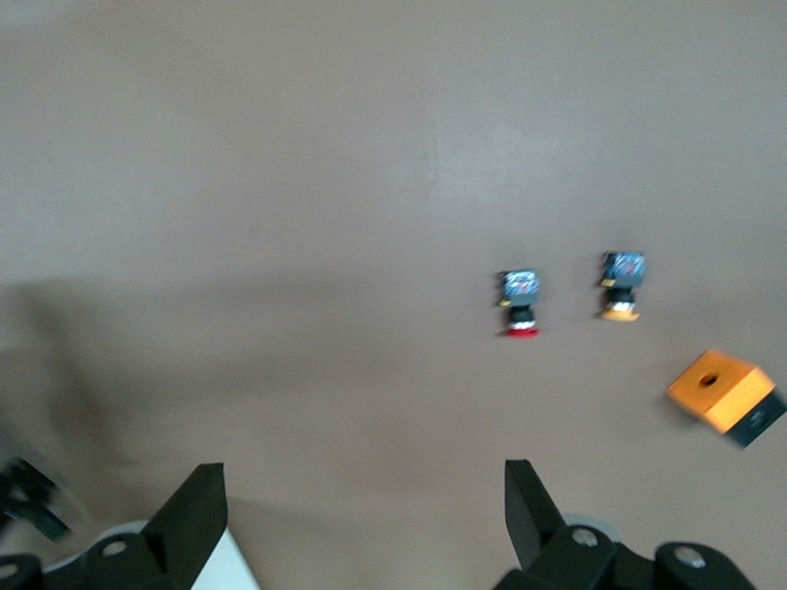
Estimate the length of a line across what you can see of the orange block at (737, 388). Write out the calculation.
True span ≈ 8.1 cm
Endpoints: (704, 422), (758, 368)
Span in the image = √((758 − 704)² + (422 − 368)²) = 76 px
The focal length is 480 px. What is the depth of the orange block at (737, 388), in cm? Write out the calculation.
Depth = focal length × true span / span in the image = 480 × 8.1 / 76 = 51.2 cm
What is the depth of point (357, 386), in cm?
57.5
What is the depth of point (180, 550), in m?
0.118
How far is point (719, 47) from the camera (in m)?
0.524
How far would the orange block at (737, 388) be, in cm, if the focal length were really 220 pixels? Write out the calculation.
Depth = focal length × true span / span in the image = 220 × 8.1 / 76 = 23.4 cm
